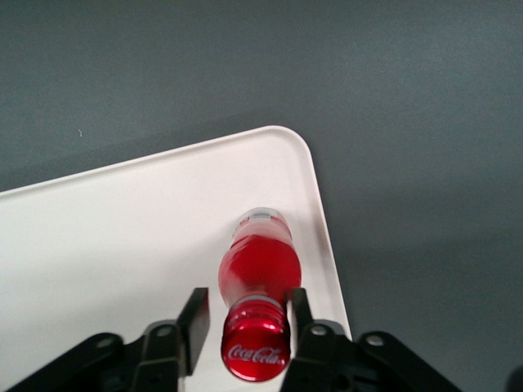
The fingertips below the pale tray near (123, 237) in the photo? Yes.
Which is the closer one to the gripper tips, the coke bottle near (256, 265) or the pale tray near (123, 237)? The coke bottle is the nearer one.
